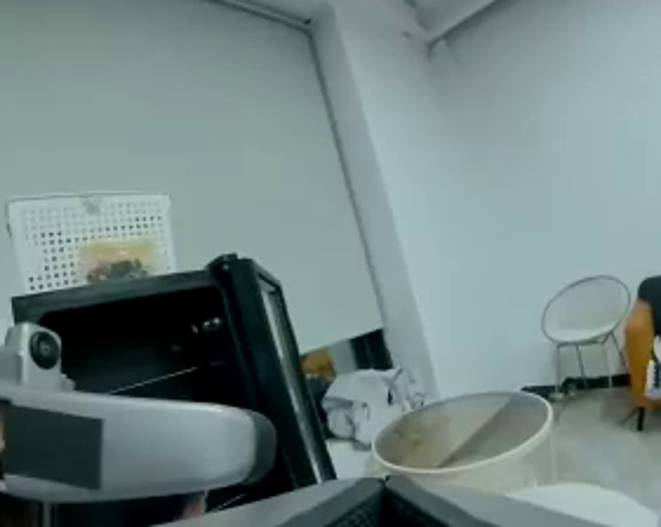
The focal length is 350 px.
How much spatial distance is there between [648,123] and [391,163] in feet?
5.12

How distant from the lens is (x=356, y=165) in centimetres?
182.8

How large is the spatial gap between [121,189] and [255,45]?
107.4cm

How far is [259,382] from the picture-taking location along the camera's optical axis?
2.074ft

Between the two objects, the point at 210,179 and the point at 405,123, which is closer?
the point at 210,179

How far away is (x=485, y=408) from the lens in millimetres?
1304

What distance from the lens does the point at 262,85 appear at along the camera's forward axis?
5.546ft

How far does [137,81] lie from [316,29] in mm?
1169

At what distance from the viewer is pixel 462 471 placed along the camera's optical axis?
0.76 meters

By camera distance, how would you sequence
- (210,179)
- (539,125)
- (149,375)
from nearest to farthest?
(149,375) → (210,179) → (539,125)

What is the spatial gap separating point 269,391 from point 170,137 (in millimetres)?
1131

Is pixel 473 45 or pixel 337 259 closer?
pixel 337 259

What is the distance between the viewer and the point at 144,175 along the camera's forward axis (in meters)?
1.24

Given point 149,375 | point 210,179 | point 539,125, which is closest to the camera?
point 149,375

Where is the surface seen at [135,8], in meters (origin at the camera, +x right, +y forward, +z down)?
(-0.885, 1.346, -1.127)

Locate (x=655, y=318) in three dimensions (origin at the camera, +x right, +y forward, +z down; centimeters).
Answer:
(174.7, 143.4, 26.6)

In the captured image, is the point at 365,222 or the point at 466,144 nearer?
the point at 365,222

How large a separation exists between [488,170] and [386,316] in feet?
4.51

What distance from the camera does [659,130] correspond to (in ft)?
4.87

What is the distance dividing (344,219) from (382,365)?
0.78 meters

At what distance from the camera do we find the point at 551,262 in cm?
203.2

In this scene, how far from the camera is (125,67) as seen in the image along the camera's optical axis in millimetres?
1275

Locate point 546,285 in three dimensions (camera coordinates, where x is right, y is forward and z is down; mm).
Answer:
(1410, 2055, 126)
